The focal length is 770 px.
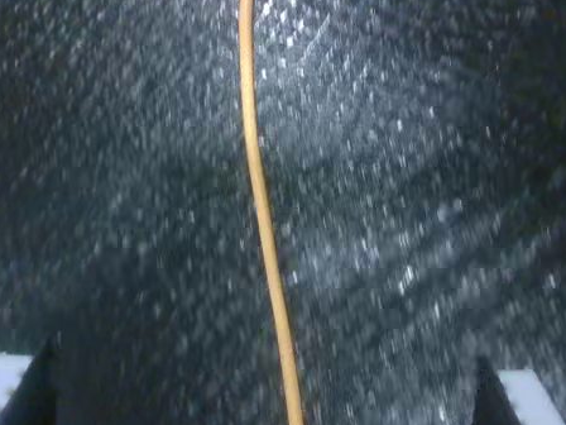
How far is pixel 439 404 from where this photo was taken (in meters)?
0.349

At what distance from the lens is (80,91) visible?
1.183ft

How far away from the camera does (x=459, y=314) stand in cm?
35.0

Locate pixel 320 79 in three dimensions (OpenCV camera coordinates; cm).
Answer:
(1.7, -6.3, 35.9)

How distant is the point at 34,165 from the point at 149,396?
0.120 m

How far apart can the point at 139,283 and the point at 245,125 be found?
0.088 m

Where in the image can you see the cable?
(264, 201)

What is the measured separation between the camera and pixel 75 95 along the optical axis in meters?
0.361

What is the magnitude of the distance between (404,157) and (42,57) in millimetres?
177

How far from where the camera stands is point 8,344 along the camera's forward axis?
35.2 centimetres

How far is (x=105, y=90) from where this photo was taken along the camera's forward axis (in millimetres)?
360

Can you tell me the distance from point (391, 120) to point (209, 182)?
8.9cm

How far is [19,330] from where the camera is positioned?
35.3 cm

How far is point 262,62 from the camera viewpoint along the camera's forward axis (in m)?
0.360

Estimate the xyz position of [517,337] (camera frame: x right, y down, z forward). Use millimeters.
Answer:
(104, 55, 349)
